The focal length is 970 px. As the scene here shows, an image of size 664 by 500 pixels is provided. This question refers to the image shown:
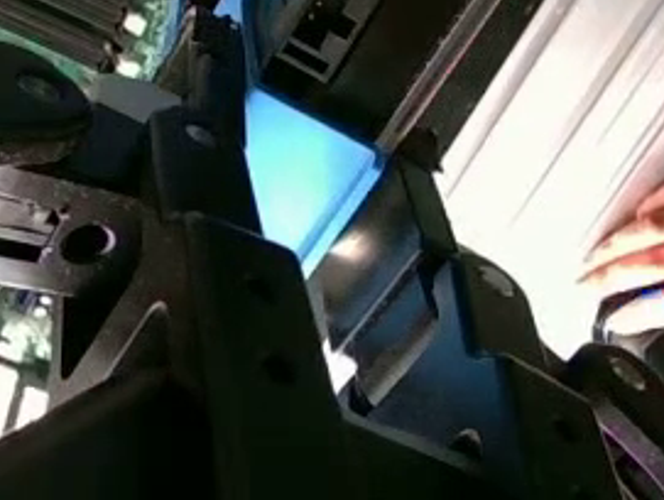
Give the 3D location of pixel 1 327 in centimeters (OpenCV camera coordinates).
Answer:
(-17.7, 4.1, 51.0)

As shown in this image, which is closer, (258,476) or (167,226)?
(258,476)

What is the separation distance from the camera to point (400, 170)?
0.473 feet

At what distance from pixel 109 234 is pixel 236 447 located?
0.146 feet

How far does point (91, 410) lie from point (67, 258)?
0.04 metres

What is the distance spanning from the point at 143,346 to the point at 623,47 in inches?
17.47

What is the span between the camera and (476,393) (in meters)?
0.10

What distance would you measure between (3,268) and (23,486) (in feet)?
0.14

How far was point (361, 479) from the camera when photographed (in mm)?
76

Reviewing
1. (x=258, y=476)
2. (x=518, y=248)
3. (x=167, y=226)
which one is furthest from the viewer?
(x=518, y=248)

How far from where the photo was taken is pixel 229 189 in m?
0.11

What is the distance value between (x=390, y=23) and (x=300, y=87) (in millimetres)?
16

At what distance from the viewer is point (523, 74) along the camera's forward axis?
0.49 meters

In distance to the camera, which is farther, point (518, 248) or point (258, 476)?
point (518, 248)

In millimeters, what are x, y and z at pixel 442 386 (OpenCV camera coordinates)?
(12, 15, 113)

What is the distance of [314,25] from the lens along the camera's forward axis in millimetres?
141

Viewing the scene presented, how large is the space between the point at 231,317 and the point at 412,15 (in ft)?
0.24

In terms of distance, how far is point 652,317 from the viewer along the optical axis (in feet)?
1.69

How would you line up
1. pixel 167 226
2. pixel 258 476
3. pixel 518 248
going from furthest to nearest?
pixel 518 248 > pixel 167 226 > pixel 258 476

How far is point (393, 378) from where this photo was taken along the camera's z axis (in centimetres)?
12.6

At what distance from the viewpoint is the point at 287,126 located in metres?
0.14

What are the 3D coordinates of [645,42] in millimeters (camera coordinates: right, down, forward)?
(155, -103, 490)
